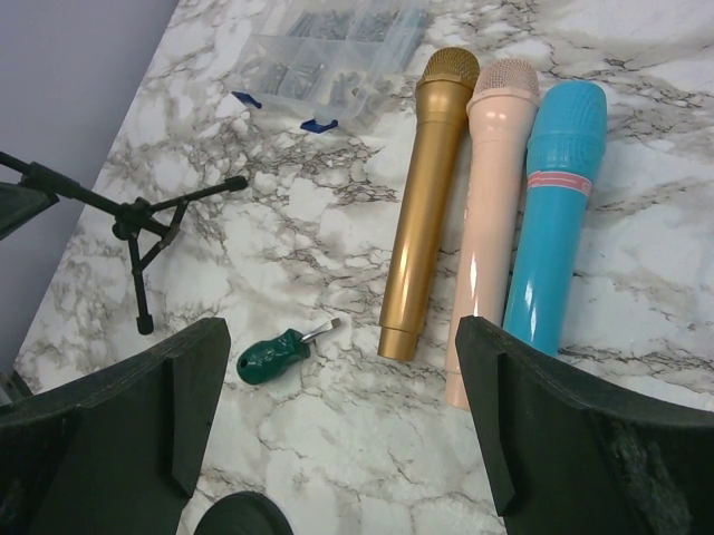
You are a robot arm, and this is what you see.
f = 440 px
The spot at (46, 198) appears at a camera distance of 39 centimetres.
Of the spot at (128, 313) and the spot at (340, 122), nearest the camera position is the spot at (340, 122).
The spot at (127, 226) appears at a camera distance of 46 centimetres.
